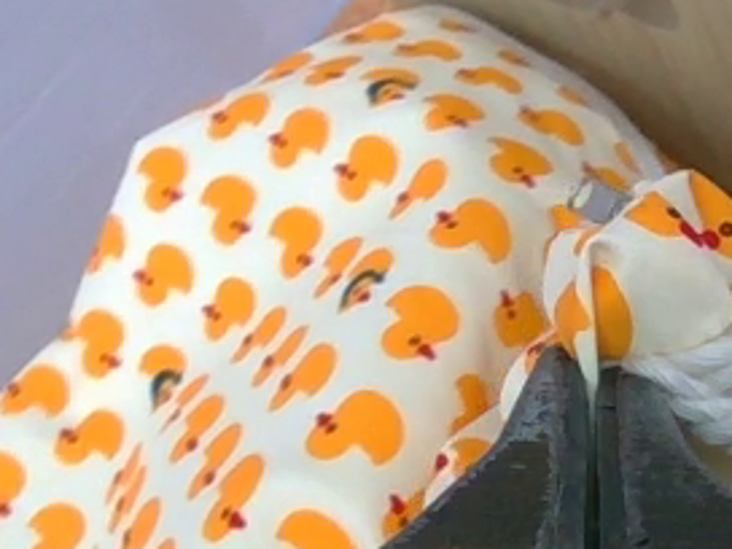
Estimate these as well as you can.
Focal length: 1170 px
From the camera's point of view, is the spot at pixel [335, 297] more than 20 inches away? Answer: no
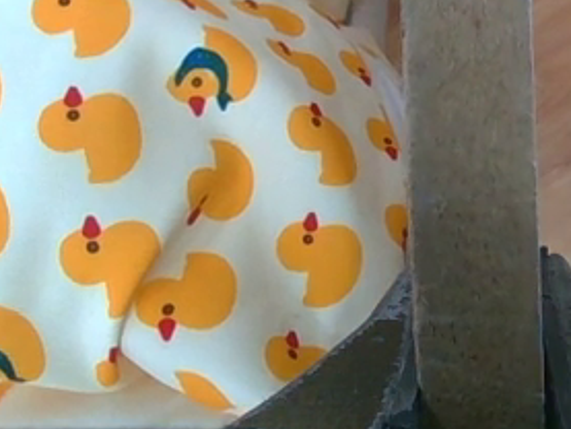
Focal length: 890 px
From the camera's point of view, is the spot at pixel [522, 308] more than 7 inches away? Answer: no
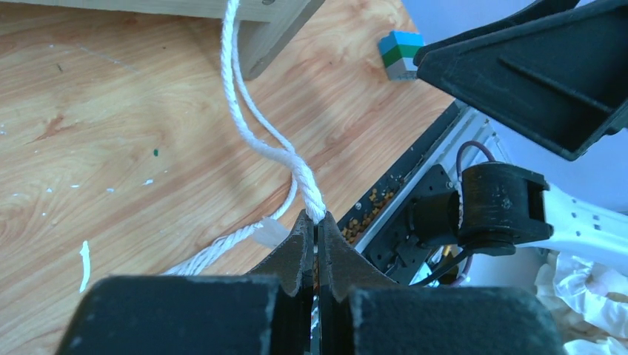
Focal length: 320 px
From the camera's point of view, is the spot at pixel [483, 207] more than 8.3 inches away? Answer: yes
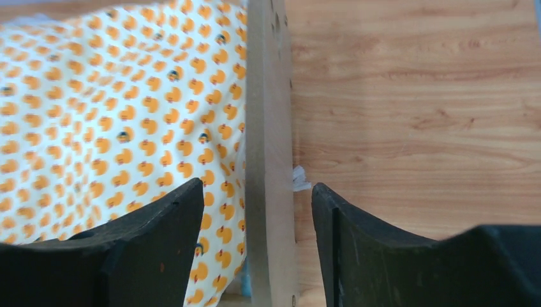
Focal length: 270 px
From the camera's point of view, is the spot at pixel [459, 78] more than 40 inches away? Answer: no
